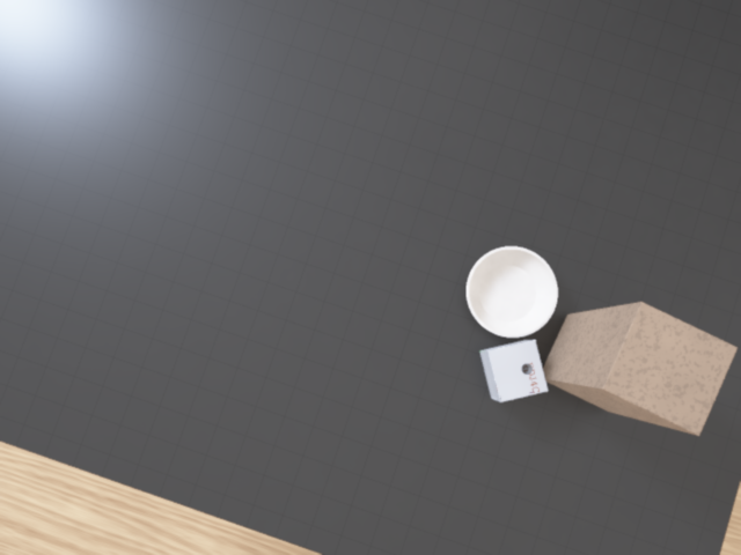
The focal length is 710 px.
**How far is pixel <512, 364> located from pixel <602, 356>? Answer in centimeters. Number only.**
15.9

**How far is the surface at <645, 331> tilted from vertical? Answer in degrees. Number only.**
90

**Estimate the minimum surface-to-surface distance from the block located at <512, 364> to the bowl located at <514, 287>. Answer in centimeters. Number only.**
0.7

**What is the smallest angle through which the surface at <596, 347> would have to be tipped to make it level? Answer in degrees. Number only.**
90

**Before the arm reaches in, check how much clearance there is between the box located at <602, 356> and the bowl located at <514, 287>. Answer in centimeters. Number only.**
2.5

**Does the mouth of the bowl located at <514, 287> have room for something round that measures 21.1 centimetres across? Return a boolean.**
false

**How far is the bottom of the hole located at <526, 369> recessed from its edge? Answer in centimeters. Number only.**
2.1

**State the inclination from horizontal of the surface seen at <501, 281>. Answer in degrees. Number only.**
0

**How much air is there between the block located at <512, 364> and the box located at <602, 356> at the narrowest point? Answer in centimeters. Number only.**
0.7

